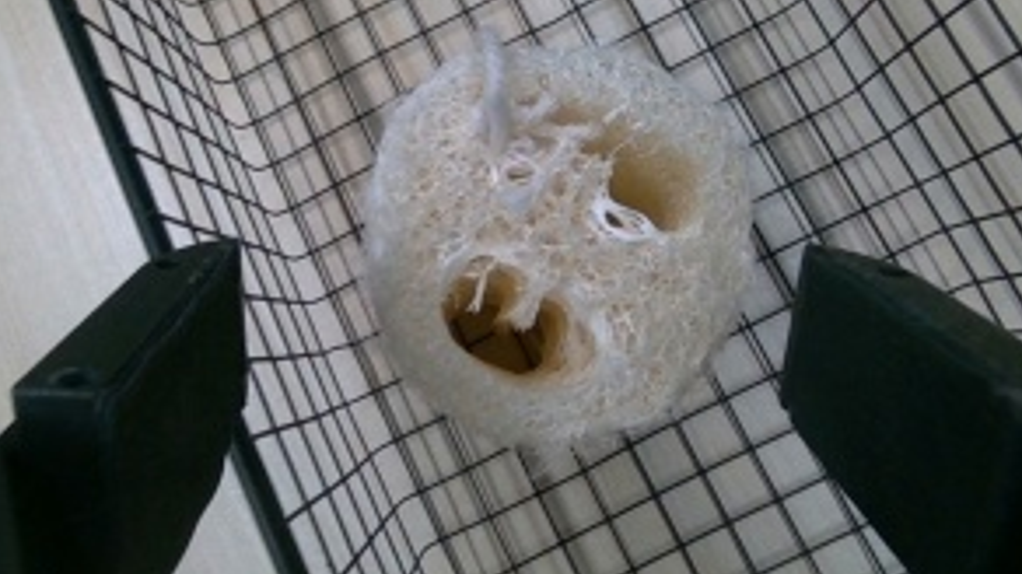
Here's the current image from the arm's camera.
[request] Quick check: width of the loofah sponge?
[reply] Around 0.058 meters.
